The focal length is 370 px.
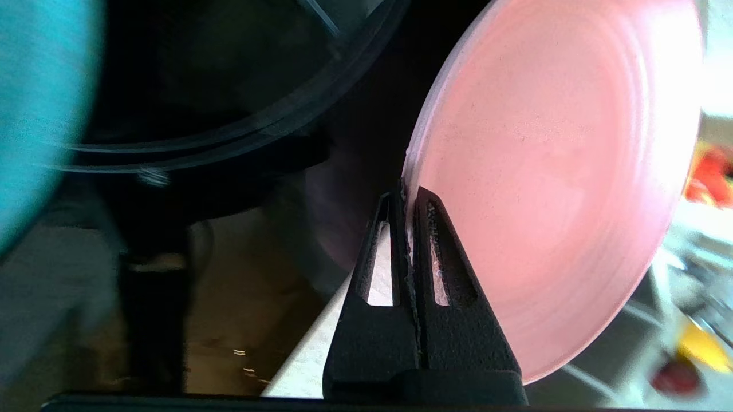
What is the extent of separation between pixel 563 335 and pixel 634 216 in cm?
8.7

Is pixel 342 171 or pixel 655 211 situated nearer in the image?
pixel 342 171

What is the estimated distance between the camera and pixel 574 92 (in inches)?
7.20

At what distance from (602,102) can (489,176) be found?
8.1cm

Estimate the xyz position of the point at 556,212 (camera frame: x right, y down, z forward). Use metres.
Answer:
(0.106, 0.001, 0.206)

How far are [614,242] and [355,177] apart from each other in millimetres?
170

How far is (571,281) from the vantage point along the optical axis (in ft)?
0.73

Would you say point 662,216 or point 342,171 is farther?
point 662,216

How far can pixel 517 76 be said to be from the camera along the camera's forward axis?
6.43 inches

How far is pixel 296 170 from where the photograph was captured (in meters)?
0.16

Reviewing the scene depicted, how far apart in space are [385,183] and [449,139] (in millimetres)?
40

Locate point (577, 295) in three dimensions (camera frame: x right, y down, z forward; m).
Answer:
(0.126, 0.050, 0.221)

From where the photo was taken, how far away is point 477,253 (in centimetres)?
18.4

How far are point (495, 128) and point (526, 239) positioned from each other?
0.07 m

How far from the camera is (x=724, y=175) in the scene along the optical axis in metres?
0.34

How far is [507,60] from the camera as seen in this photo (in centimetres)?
15.6

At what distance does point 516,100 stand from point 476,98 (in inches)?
0.97

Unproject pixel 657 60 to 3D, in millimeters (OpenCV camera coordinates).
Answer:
(155, -81, 196)

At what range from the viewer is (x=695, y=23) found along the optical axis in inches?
7.29

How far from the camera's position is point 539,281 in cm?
21.4
